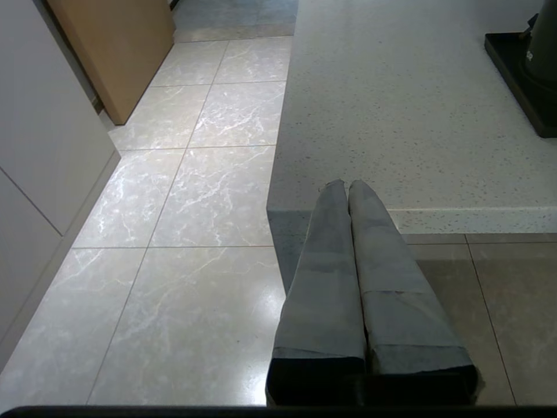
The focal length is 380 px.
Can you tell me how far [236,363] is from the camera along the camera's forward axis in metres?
1.13

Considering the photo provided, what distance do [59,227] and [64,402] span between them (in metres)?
0.62

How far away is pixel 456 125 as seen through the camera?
44.8cm

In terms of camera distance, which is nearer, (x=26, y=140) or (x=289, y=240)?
(x=289, y=240)

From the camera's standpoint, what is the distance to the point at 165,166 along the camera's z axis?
5.987ft

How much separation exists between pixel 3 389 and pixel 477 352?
1.42m

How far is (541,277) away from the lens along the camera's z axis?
3.855 ft

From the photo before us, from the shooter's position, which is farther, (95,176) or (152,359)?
(95,176)

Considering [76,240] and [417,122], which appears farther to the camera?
[76,240]

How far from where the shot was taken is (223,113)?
6.862 ft

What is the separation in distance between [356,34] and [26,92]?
1.20 m

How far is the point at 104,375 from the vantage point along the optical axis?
1166mm

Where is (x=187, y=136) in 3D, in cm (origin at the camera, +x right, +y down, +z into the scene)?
(-46.3, -37.3, 198.3)

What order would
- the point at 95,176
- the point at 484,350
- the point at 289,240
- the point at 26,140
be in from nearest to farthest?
the point at 289,240, the point at 484,350, the point at 26,140, the point at 95,176

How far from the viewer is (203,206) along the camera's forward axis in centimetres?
160.3

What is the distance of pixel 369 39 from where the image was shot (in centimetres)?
62.6

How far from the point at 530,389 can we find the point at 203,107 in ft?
6.38

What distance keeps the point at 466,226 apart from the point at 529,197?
0.225ft

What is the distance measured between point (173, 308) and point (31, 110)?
2.718 ft

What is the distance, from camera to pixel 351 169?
0.42 m

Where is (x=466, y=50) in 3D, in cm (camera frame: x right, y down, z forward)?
(29.4, -24.8, 56.5)

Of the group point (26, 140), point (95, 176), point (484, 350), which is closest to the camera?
point (484, 350)

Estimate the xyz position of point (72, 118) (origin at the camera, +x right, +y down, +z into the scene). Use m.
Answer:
(-0.810, -0.357, 1.560)
